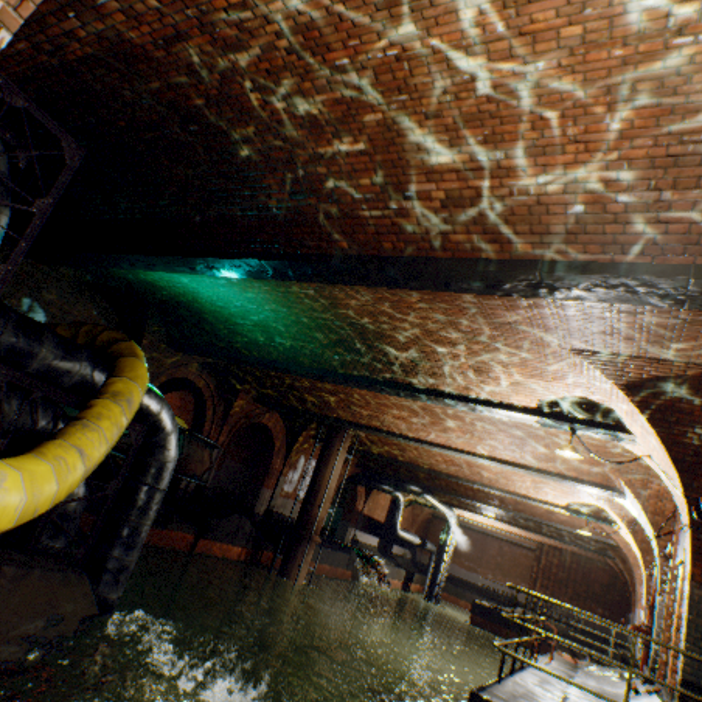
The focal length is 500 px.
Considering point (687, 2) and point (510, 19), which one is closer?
point (687, 2)

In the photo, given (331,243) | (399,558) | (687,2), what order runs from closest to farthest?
1. (687,2)
2. (331,243)
3. (399,558)

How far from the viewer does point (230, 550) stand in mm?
17104

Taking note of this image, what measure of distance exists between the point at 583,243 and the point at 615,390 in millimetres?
3898

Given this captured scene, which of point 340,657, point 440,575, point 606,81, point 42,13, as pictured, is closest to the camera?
point 606,81

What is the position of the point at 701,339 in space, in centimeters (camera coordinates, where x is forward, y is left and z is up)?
(651, -416, 15)

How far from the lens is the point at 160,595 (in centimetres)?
1475

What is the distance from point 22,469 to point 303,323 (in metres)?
7.97

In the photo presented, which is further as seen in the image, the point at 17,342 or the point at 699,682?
the point at 699,682

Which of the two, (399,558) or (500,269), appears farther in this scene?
(399,558)

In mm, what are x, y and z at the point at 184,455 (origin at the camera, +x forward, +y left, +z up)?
(11765, 4119, -2554)

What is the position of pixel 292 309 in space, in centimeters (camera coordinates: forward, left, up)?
(997, 123, 84)

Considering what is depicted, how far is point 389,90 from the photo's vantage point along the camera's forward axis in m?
4.37

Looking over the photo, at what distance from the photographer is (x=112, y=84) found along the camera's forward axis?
526cm

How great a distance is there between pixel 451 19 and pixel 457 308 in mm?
4365

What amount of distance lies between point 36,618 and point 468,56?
16.1ft

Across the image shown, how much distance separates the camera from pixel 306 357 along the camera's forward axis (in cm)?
1193

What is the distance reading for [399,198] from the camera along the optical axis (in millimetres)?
5462

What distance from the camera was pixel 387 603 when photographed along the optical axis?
3109 cm

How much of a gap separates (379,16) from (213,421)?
16.6 metres

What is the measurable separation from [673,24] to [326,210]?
3.57 m

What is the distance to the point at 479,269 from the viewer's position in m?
5.68

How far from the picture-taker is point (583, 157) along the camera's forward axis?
439 cm
